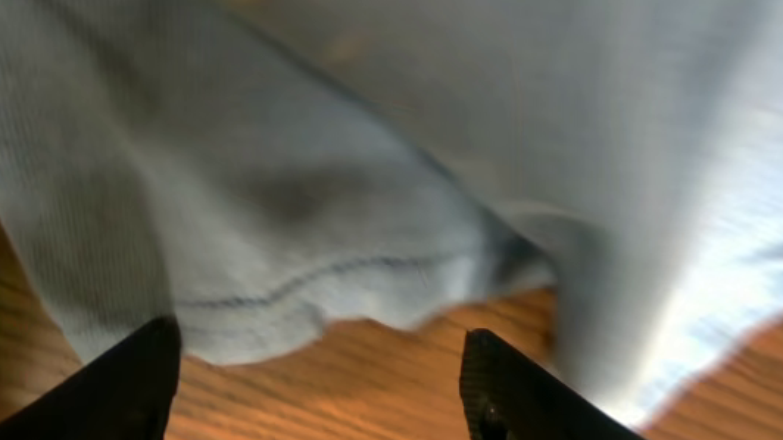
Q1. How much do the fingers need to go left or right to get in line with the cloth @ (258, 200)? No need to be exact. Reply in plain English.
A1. 1 cm to the left or so.

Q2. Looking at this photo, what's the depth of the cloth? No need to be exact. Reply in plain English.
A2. Close to 8 cm.

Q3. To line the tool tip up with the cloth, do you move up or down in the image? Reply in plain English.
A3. Head up to aim at the cloth.

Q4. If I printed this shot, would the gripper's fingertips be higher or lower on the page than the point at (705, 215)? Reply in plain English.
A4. The gripper's fingertips are lower in the shot.

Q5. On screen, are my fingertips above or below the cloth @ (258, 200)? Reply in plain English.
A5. In the image, the fingertips are below the cloth @ (258, 200).

